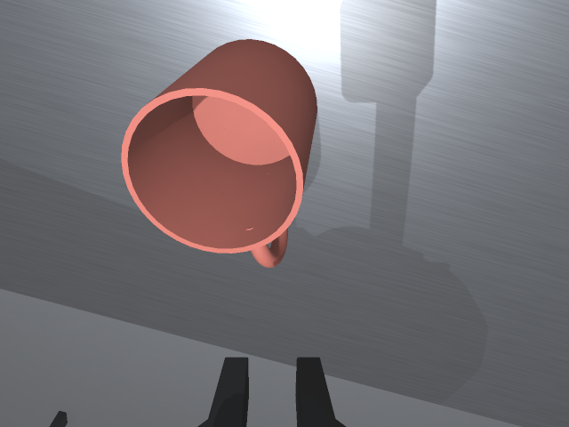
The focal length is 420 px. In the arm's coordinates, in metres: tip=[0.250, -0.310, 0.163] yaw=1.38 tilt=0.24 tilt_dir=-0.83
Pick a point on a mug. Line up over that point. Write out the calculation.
Mug: pixel (226, 151)
Spot straight below the gripper: (311, 155)
Error right in the image ~ -0.058 m
Error up in the image ~ 0.001 m
Image right, in the arm's axes = (cos(yaw), sin(yaw)) = (cos(1.38), sin(1.38)) = (0.190, 0.982)
Image up, in the arm's axes = (-sin(yaw), cos(yaw)) = (-0.982, 0.190)
Move = error right * image right + error up * image up = -0.058 * (0.190, 0.982) + 0.001 * (-0.982, 0.190) = (-0.012, -0.057) m
New position = tip + move = (0.250, -0.310) + (-0.012, -0.057) = (0.238, -0.367) m
Length of the move = sqrt((-0.012)**2 + (-0.057)**2) = 0.058 m
Lined up before moving (within 0.02 m)? 0.058 >= 0.02, so no
